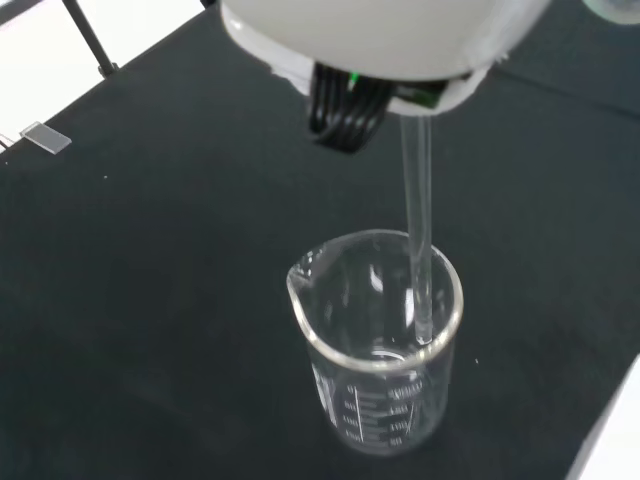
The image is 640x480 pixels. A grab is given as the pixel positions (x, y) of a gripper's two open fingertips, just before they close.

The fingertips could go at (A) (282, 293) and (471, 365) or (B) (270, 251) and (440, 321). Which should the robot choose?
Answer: A

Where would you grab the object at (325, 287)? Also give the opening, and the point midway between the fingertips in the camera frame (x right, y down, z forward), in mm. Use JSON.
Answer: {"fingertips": [[270, 336], [479, 325]], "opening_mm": 90, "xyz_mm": [22, 39, 264]}

